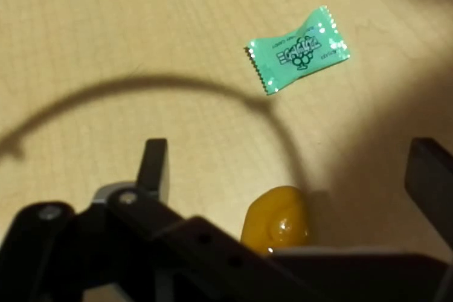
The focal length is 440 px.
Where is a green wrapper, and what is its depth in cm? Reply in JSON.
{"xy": [298, 51], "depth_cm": 27.2}
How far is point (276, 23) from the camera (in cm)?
29.4
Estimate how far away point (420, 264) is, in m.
0.09
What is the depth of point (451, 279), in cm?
7.7
